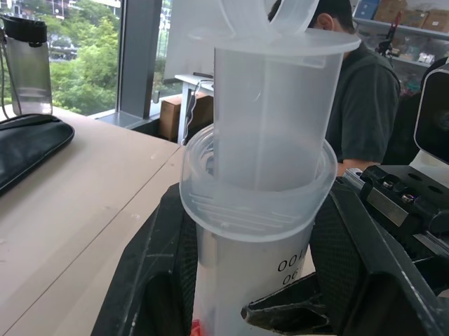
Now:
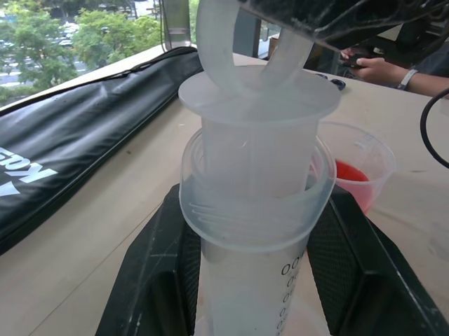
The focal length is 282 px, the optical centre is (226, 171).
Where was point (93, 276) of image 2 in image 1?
out of view
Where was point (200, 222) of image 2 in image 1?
moved
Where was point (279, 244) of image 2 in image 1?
moved
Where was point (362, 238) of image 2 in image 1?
on the gripper
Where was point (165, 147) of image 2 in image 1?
out of view
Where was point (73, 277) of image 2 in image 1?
out of view
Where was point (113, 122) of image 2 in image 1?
out of view
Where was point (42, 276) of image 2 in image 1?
out of view
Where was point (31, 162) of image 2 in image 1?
out of view
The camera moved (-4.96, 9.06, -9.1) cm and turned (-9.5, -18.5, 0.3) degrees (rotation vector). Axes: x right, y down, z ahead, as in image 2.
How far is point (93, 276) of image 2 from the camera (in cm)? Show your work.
Same point in image 1: out of view, so can't triangulate
Depth by eye: about 24.8 cm
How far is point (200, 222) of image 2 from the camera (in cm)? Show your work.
Same point in image 1: it moved, so can't triangulate
Depth by eye: about 7.0 cm
